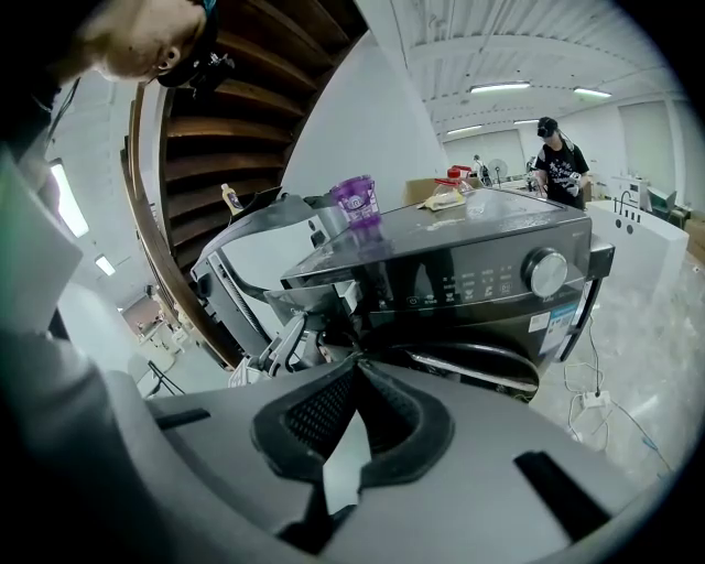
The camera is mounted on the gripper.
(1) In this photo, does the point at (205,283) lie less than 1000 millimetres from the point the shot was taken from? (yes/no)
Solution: yes
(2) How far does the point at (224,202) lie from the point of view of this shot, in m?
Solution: about 1.204 metres
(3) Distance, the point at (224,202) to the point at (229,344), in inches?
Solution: about 51.7 inches
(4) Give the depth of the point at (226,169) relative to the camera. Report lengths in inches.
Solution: about 37.6 inches
